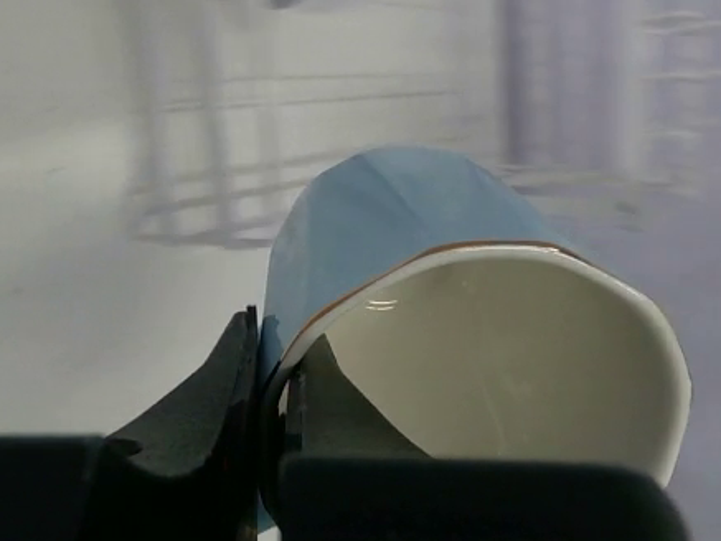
I need the actual distance from pixel (213, 142) to pixel (197, 461), not the on-screen one. Reply in plain English.

As the crow flies, pixel (213, 142) to pixel (197, 461) is 41.1 centimetres.

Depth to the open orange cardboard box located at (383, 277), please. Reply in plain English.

I don't see an open orange cardboard box.

How far is the mug located at (475, 330) to pixel (665, 263)? Reply in plain English.

Pixel (665, 263) lies at a distance from the mug located at (475, 330) of about 65.3 centimetres.

